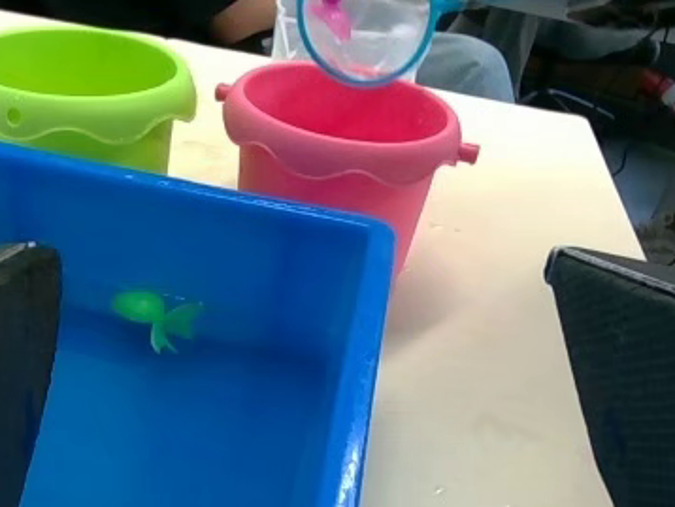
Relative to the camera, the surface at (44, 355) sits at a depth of 3.4 in.
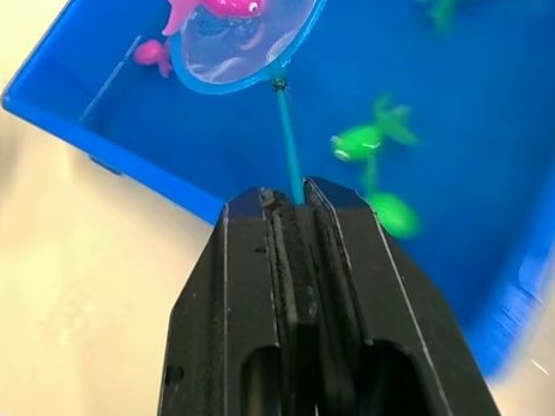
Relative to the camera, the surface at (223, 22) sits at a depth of 7.6 in.
